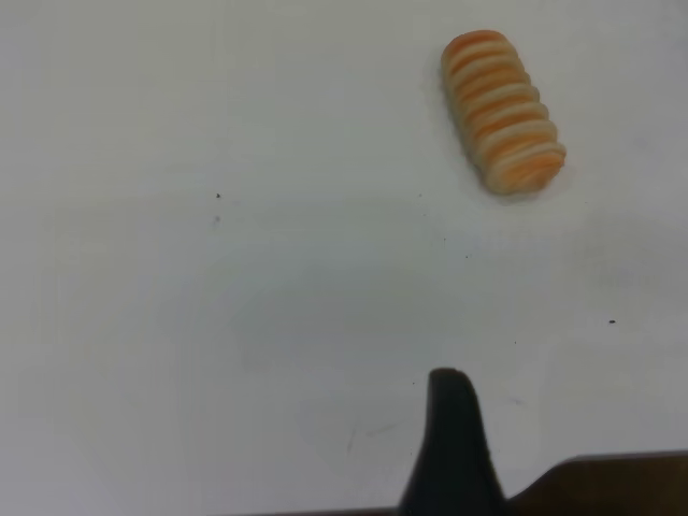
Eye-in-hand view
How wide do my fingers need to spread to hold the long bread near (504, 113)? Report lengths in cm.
6.6 cm

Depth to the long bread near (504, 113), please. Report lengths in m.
0.491 m

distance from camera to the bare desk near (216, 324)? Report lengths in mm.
460 mm

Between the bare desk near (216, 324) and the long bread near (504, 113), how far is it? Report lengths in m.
0.261 m

